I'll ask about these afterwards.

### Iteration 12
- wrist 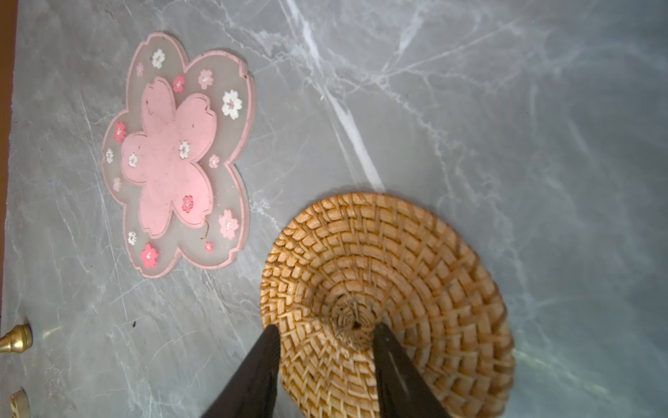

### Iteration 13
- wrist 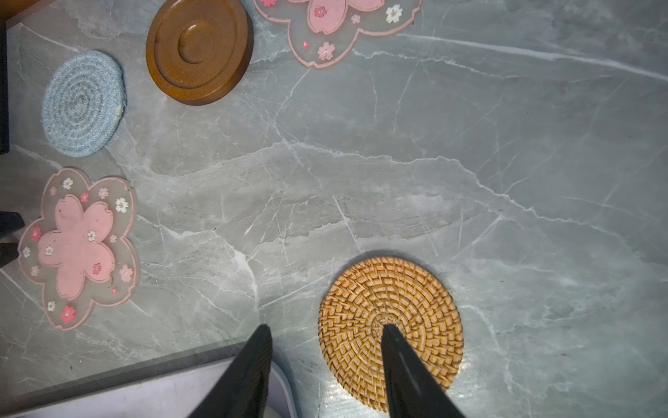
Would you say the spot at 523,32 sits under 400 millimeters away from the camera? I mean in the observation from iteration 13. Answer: Yes.
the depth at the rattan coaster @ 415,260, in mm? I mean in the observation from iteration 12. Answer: 92 millimeters.
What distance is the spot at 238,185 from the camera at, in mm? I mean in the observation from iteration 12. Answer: 134 millimeters.
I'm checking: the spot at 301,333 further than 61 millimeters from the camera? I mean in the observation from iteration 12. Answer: Yes.
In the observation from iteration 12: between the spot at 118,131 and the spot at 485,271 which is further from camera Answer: The spot at 118,131.
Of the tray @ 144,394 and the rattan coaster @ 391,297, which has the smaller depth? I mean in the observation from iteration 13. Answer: The rattan coaster.
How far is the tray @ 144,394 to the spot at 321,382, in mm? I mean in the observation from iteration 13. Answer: 168 millimeters.
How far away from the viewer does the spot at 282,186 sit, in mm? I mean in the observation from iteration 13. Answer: 210 millimeters.
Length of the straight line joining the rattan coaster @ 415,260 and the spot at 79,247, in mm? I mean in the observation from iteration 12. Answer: 290 millimeters.
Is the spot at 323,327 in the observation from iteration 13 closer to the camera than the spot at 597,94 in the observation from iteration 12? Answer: No.
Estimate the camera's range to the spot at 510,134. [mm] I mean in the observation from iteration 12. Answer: 83 millimeters.
